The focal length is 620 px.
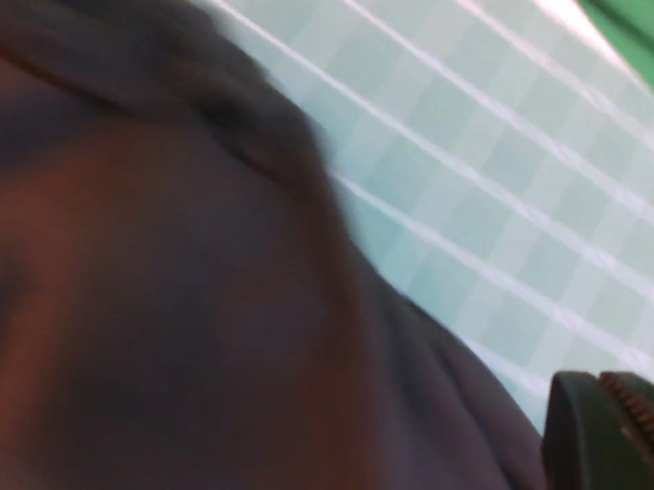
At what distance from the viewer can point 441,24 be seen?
1.027 ft

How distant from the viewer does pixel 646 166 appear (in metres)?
0.328

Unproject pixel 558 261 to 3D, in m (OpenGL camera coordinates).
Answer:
(0.119, -0.009, -0.310)

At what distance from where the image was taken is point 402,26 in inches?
12.15

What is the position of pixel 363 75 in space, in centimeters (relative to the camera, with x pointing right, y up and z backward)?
(1.8, 8.2, -30.1)

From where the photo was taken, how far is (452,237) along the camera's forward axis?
0.299 m

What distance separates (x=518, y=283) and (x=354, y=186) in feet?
0.315

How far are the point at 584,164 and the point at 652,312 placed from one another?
8.7cm

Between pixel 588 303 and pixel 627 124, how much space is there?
0.334 ft

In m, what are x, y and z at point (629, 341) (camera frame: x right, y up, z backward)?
(0.159, -0.051, -0.313)

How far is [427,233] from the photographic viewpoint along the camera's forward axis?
29.7cm

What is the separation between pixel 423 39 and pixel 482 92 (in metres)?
0.040

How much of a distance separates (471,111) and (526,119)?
30 mm

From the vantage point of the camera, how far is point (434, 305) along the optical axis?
0.291 metres

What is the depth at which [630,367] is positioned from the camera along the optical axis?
0.312 m

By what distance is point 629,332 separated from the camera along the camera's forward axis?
31.4cm

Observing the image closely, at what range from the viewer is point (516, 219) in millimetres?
307

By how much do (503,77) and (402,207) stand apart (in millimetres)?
90
